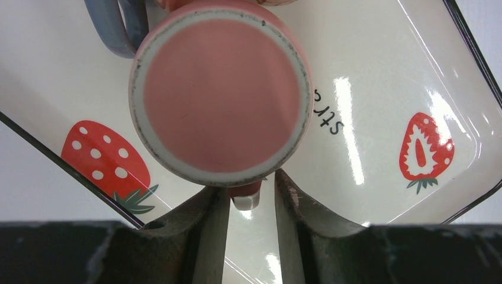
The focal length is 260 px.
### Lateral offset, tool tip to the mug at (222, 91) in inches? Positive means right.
-0.4

